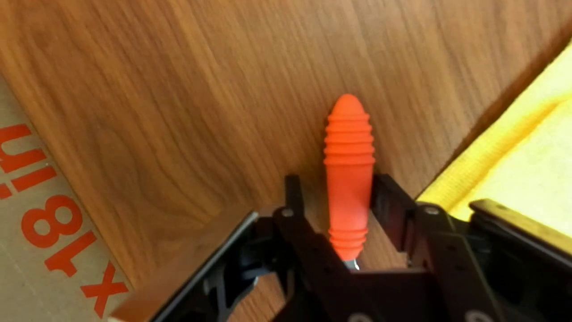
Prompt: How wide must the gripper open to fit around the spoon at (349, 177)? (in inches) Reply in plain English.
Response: The spoon at (349, 177) has a width of 0.9 in.

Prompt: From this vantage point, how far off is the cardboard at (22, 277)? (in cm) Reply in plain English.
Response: The depth of the cardboard at (22, 277) is 15.5 cm.

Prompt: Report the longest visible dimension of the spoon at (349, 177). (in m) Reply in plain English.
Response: The maximum extent of the spoon at (349, 177) is roughly 0.083 m.

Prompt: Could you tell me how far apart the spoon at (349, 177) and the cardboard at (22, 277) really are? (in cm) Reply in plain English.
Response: The 3D distance between the spoon at (349, 177) and the cardboard at (22, 277) comes to 16.2 cm.

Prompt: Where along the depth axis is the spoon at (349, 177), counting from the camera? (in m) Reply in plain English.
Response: The distance from the camera to the spoon at (349, 177) is 0.158 m.

